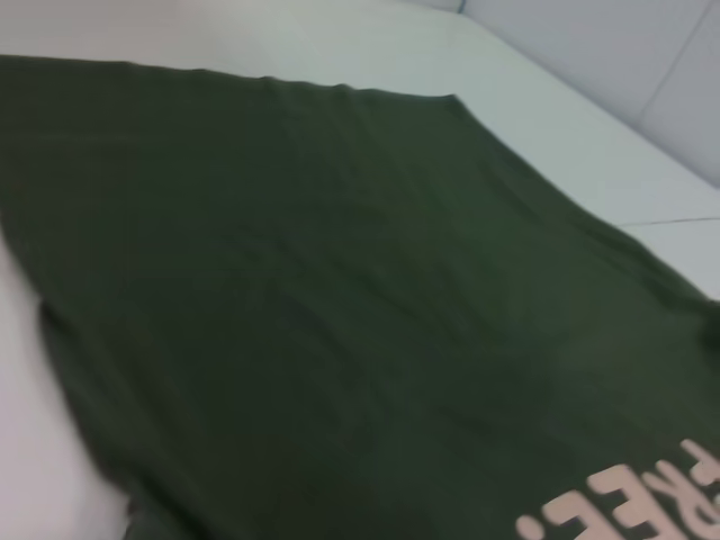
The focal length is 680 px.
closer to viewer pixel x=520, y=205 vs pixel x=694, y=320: Pixel x=694, y=320.
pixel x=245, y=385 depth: 14 inches.
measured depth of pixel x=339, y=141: 24 inches.
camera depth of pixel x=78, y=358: 13 inches.
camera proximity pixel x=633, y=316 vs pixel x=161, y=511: Pixel x=161, y=511.
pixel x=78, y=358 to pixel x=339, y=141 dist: 14 inches.
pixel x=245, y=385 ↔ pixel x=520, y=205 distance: 15 inches.
